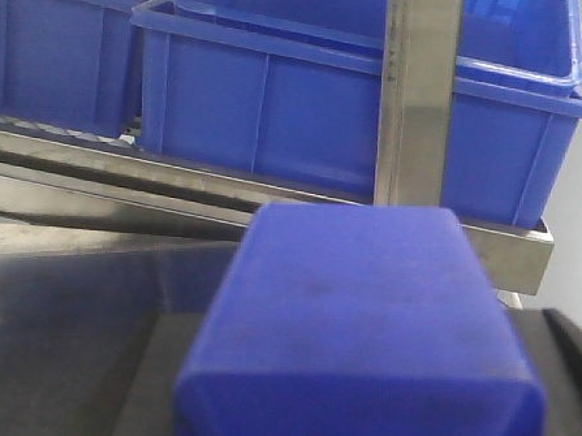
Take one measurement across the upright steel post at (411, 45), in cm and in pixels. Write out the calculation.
True span ≈ 6.3 cm
Opposite edges: (384, 43), (457, 49)
Apparent span = √((457 − 384)² + (49 − 43)²) = 73 px
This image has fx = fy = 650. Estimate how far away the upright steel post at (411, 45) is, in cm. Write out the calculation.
Depth = focal length × true span ÷ apparent span = 650 × 6.3 ÷ 73 = 56.1 cm
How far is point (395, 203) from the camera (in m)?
0.618
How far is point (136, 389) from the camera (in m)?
0.088
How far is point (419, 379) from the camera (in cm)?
7.2
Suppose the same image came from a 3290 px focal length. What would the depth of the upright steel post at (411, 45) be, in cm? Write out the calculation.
Depth = focal length × true span ÷ apparent span = 3290 × 6.3 ÷ 73 = 283.9 cm
